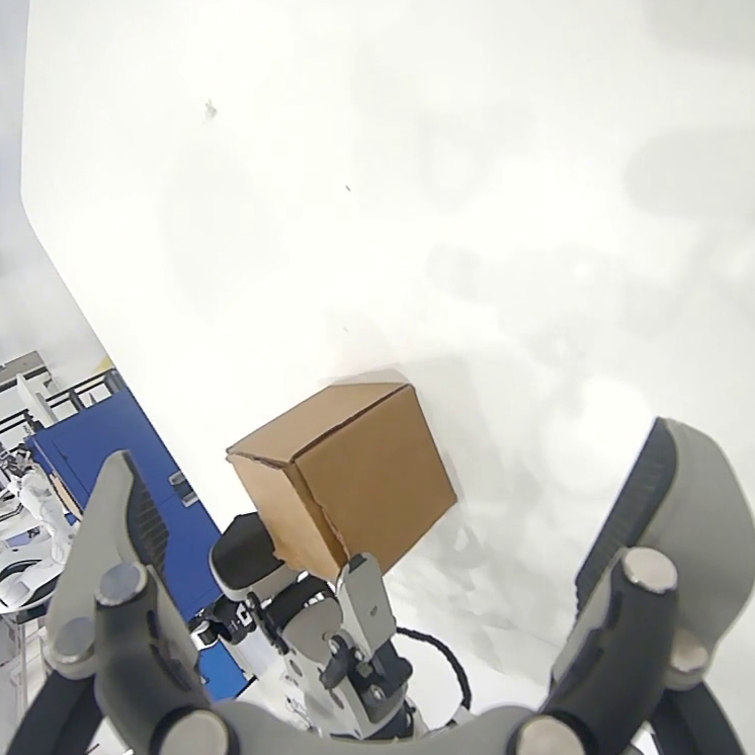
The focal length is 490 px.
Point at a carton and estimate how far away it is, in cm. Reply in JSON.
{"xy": [351, 480], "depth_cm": 24.0}
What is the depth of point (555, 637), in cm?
28.3
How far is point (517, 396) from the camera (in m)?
0.213
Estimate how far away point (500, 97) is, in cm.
15.7
